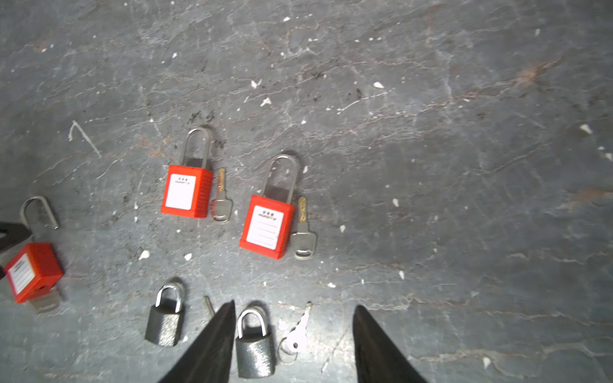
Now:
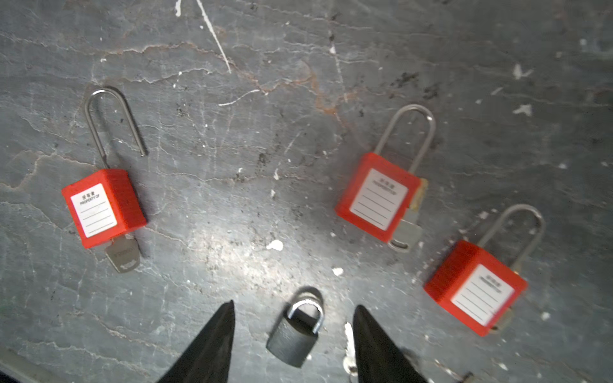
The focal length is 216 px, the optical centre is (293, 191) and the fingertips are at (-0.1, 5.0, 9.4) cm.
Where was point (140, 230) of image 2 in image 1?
[60, 281]
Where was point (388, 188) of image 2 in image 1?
[184, 182]
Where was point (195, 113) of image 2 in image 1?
[85, 189]
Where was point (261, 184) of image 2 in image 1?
[128, 216]
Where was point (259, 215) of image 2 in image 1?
[130, 238]
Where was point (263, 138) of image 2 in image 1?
[124, 186]
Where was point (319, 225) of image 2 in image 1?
[168, 228]
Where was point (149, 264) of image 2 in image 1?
[67, 305]
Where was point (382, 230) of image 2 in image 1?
[188, 210]
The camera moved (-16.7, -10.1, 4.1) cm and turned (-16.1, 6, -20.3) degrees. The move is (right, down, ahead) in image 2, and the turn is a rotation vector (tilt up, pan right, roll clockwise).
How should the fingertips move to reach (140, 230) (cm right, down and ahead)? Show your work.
Same point in image 1: (60, 281)
Lens distortion: small
Without the rotation = (60, 281) rotated by (16.1, -6, 20.3) degrees = (3, 127)
Shift in x = 3 - 140 = -137 px
Pixels from centre = 3 - 293 = -290 px
Depth = (focal length * move right - pixels from centre * move ahead) / shift = (216 * (-16.7) - (-290) * 4.1) / (-137) = (-3607.2 - (-1189)) / (-137) = -2418.2 / (-137) = 17.7 cm
Right of the camera ~ -12.5 cm
Down from the camera ~ 3.0 cm
Offset = (right, down, depth) - fingertips = (-12.5, 3.0, 17.7) - (-0.1, 5.0, 9.4) = (-12.4, -2.0, 8.3) cm
Between the fingers? no
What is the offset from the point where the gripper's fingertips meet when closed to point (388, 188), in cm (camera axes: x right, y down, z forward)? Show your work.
Same point in image 1: (184, 182)
Lens distortion: small
Without the rotation = (184, 182) rotated by (16.1, -6, 20.3) degrees = (167, 69)
Shift in x = 167 - 388 = -221 px
Pixels from centre = 167 - 293 = -126 px
Depth = (focal length * move right - pixels from centre * move ahead) / shift = (216 * (-16.7) - (-126) * 4.1) / (-221) = (-3607.2 - (-516.6)) / (-221) = -3090.6 / (-221) = 14.0 cm
Right of the camera = (x - centre x) * depth / focal length = (388 - 293) * 14.0 / 216 = 6.2 cm
Down from the camera = (y - centre y) * depth / focal length = (188 - 191) * 14.0 / 216 = -0.2 cm
Offset = (right, down, depth) - fingertips = (6.2, -0.2, 14.0) - (-0.1, 5.0, 9.4) = (6.3, -5.2, 4.6) cm
Between the fingers? no
